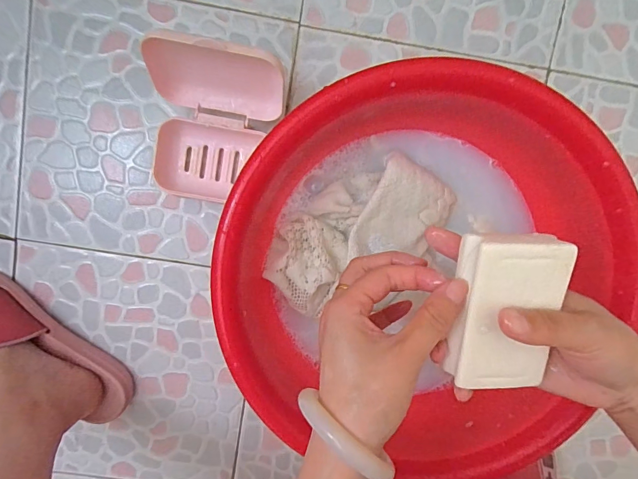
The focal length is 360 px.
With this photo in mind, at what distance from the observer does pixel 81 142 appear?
0.42 m

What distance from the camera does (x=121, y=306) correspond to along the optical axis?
44.0 cm

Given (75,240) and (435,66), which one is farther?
(75,240)

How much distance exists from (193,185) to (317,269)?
0.18 meters

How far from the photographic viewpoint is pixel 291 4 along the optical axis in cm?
40.5

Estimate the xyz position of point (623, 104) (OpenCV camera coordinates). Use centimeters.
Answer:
(35.9, -16.0, 42.4)

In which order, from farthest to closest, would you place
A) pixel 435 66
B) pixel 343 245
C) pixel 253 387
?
pixel 343 245, pixel 253 387, pixel 435 66

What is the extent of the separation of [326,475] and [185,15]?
45.6 cm

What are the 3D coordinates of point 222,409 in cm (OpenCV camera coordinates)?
(-12.3, 21.6, 45.7)

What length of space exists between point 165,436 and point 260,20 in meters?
0.52

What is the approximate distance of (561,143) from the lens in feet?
1.01

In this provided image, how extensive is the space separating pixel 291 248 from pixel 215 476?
1.099 feet

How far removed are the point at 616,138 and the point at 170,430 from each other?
2.155 ft

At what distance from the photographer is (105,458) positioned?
0.46 metres

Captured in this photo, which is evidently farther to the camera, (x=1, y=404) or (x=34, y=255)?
(x=34, y=255)

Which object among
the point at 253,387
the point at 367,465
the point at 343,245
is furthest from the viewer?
the point at 343,245

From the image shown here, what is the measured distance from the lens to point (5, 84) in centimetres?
40.5

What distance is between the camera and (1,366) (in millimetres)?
356

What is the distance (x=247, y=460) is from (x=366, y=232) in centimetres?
34.1

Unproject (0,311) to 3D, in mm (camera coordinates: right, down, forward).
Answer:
(-363, 82, 410)

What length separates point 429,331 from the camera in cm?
21.3

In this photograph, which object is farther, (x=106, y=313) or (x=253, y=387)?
(x=106, y=313)

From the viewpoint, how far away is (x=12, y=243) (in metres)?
0.43
